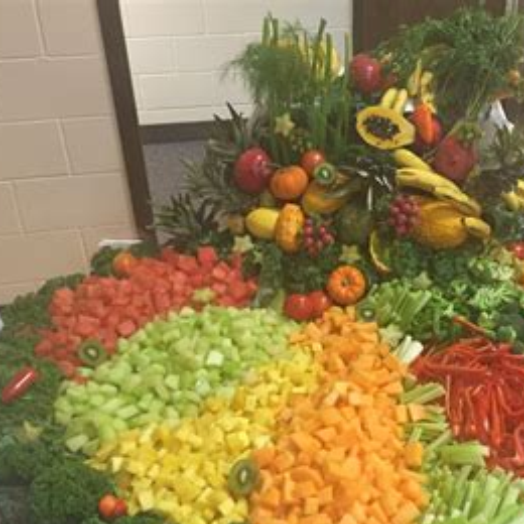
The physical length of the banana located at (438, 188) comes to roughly 0.17 m.
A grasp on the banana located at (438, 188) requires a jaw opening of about 0.04 m.
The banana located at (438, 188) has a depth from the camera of 2.43 m.
